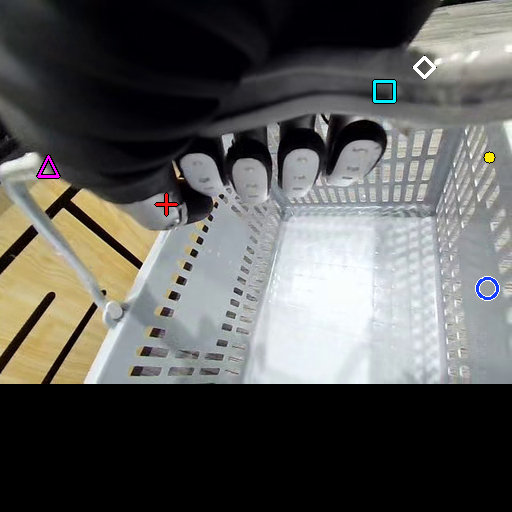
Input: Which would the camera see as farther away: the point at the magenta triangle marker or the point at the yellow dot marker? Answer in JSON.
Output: {"result": "point at the yellow dot marker"}
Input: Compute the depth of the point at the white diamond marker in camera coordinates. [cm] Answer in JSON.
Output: {"result_cm": 5.2}
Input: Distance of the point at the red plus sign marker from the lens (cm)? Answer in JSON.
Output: {"result_cm": 8.8}
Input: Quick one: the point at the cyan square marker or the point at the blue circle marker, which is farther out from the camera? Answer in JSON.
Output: {"result": "point at the blue circle marker"}
